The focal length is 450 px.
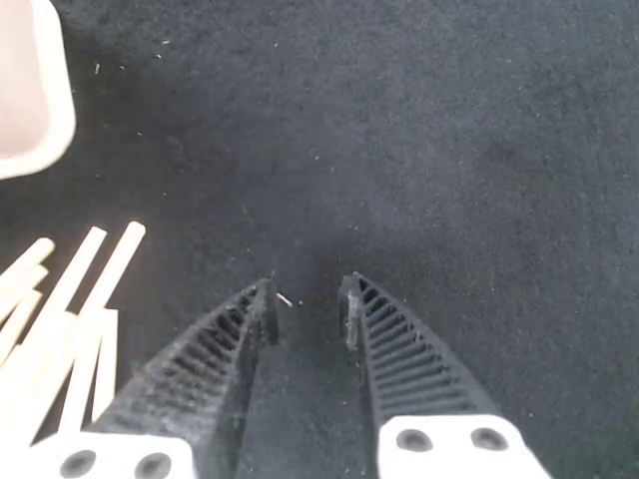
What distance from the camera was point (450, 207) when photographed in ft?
0.514

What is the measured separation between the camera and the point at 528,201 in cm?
15.8

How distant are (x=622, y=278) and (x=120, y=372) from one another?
0.169 meters

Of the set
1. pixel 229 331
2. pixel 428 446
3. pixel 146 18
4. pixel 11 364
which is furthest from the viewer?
pixel 146 18

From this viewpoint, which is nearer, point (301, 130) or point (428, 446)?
point (428, 446)

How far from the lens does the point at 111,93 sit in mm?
160

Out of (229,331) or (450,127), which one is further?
(450,127)

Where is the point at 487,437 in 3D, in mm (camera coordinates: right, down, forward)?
(27, 34, 79)

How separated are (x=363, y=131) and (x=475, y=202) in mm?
47

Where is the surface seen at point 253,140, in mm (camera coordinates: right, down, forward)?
(-27, -35, 159)

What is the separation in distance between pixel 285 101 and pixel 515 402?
0.422 ft

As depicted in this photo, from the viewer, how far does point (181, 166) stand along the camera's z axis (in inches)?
6.16

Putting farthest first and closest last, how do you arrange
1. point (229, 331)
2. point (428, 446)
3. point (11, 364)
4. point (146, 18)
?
point (146, 18) → point (11, 364) → point (229, 331) → point (428, 446)

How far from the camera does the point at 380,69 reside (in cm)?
16.5

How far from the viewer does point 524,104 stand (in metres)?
0.164

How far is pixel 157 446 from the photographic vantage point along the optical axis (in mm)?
75

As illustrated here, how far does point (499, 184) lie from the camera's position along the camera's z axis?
0.159m

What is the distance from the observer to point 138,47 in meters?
0.164

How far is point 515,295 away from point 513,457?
3.41 inches

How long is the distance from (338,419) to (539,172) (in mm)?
109

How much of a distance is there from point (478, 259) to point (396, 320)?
5.6 cm

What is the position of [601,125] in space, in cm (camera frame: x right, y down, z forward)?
(9.8, -4.2, 16.4)

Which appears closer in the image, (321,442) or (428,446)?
(428,446)
